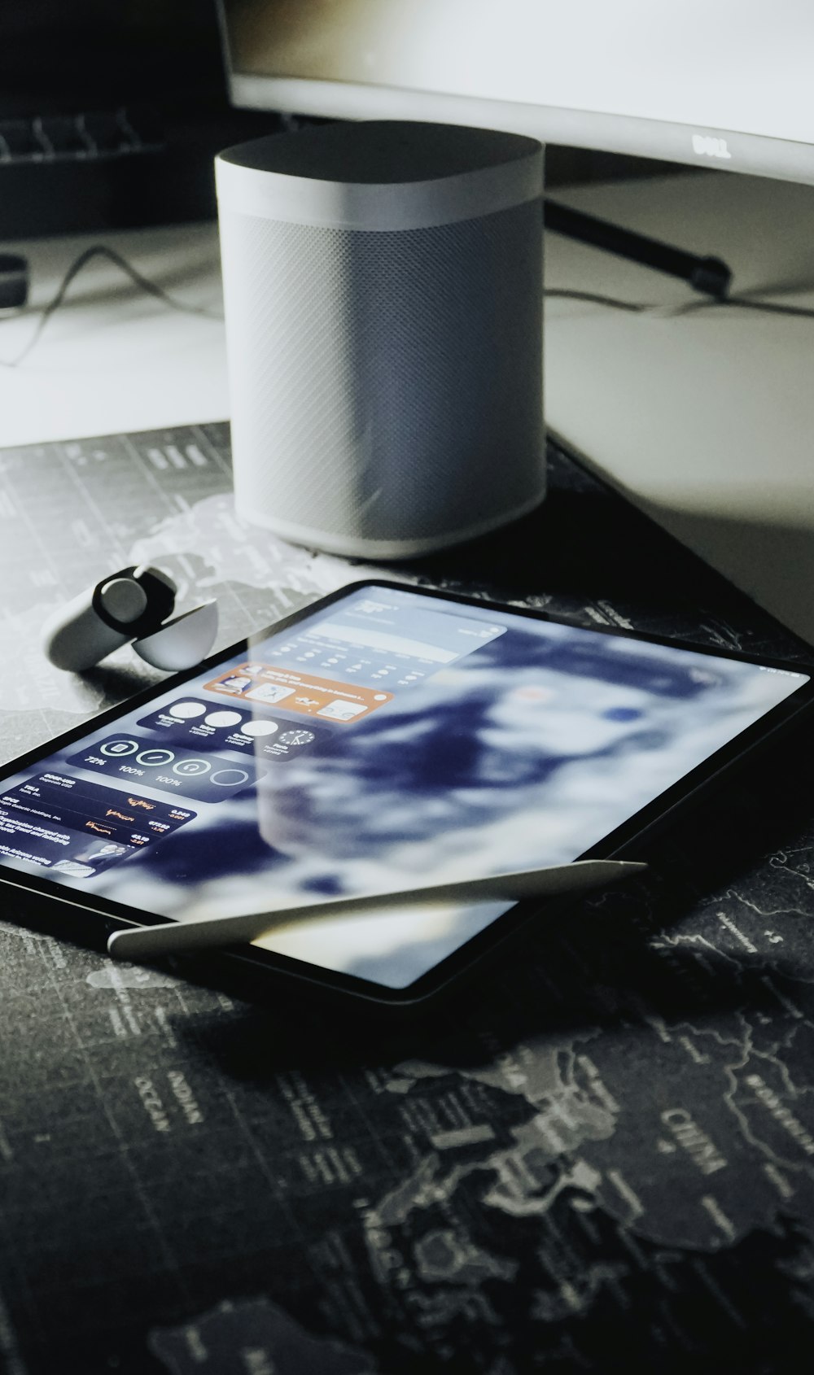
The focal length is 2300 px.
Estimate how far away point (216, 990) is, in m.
0.649
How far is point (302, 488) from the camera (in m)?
0.886
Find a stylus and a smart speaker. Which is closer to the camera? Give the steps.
Stylus: pixel (371, 901), depth ≈ 65.1 cm
Smart speaker: pixel (385, 334), depth ≈ 84.8 cm
Compare the depths: 65.1 < 84.8
Answer: stylus
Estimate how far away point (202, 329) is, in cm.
117.4
